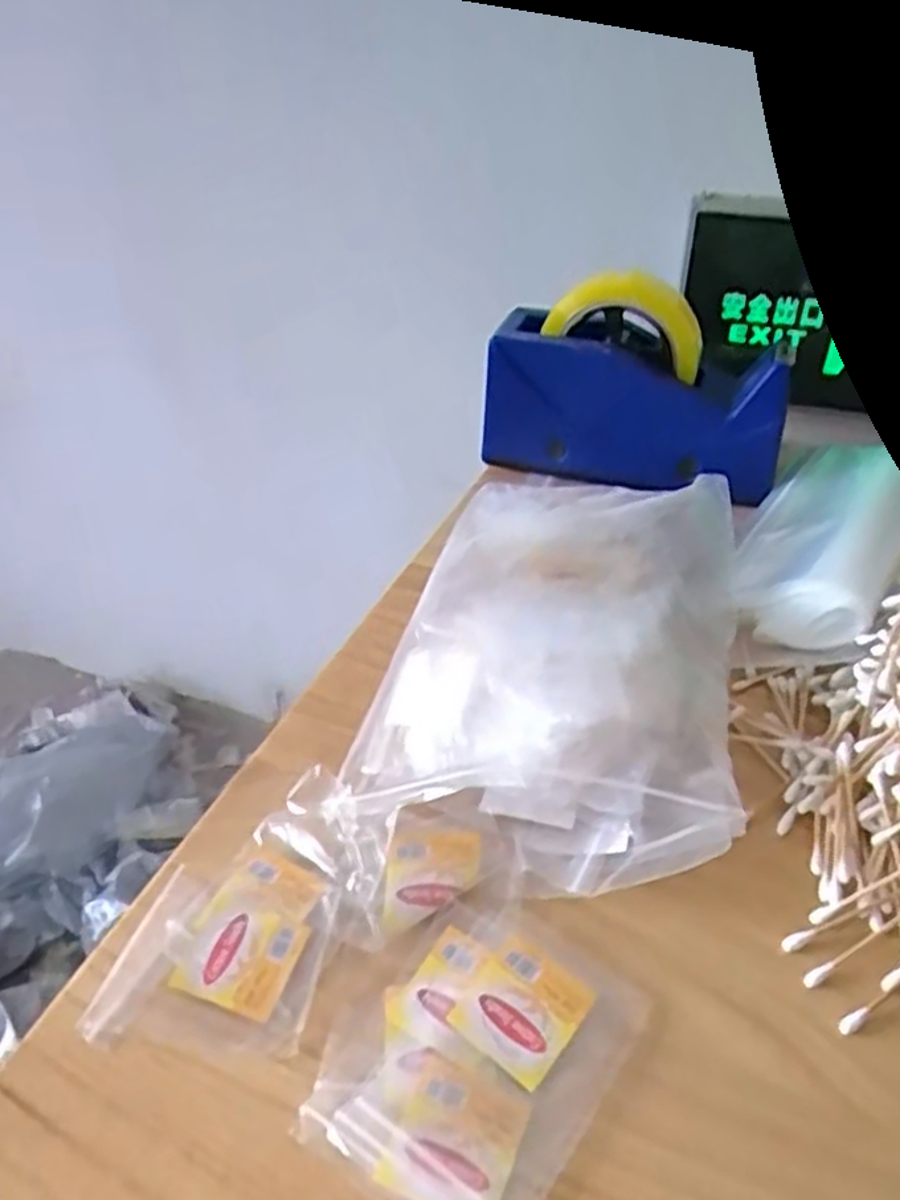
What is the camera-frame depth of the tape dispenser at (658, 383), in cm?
57.9
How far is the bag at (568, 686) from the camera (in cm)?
45.4
